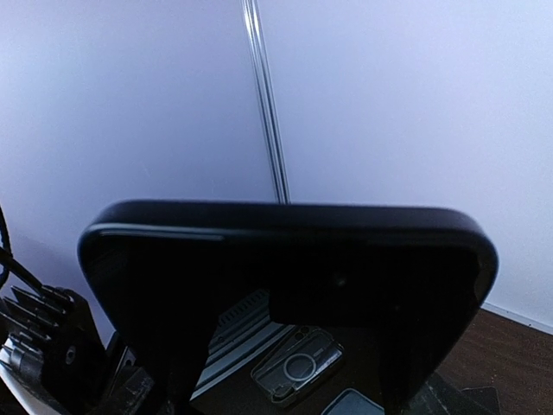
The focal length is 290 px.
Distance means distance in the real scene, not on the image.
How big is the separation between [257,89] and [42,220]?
2.002 feet

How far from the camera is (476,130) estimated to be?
1.365 feet

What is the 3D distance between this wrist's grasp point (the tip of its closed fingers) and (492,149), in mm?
502

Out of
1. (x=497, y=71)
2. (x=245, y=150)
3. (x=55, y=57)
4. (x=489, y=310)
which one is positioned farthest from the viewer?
(x=245, y=150)

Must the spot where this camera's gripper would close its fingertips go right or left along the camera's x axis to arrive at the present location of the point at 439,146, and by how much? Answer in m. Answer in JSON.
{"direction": "right", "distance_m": 0.292}

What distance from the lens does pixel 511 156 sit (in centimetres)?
38.3

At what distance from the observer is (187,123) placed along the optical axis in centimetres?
63.1

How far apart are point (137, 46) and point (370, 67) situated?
476 millimetres

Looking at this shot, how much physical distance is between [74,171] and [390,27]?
663 millimetres

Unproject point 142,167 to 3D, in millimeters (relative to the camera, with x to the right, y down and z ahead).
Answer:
(-299, -83, 581)

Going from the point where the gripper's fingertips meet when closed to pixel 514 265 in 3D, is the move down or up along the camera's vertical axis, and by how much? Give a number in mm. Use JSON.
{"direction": "down", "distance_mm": 62}

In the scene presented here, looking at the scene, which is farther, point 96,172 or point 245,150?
point 245,150

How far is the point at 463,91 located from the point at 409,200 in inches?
9.96

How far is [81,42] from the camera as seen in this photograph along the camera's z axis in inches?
16.24

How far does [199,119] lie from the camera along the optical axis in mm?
650

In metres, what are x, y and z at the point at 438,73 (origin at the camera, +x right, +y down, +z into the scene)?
(0.275, -0.230, 0.426)

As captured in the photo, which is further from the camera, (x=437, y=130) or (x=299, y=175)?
(x=299, y=175)

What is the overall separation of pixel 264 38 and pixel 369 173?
1.429ft

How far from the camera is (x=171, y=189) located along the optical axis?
2.115 ft

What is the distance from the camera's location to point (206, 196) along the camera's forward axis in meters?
0.718

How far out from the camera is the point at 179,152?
2.088ft

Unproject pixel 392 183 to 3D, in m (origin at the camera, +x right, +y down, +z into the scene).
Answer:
(0.238, -0.047, 0.593)

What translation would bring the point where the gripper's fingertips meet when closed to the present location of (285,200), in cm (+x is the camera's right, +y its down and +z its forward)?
(1.3, -7.1, 79.4)

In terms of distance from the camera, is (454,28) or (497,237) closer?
(454,28)

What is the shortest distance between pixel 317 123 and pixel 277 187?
0.849ft

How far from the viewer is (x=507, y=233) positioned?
1.413 ft

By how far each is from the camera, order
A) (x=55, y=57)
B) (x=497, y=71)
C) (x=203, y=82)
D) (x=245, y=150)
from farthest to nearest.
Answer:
(x=245, y=150)
(x=203, y=82)
(x=55, y=57)
(x=497, y=71)
